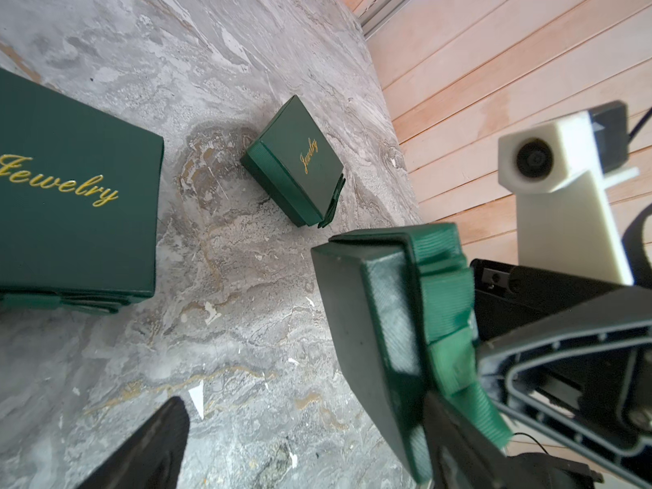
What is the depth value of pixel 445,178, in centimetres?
62.1 cm
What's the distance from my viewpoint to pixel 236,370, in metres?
0.183 m
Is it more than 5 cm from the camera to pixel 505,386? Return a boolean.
True
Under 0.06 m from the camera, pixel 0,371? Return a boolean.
False
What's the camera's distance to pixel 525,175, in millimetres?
149 mm
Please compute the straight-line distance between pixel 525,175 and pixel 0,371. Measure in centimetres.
25.3 cm
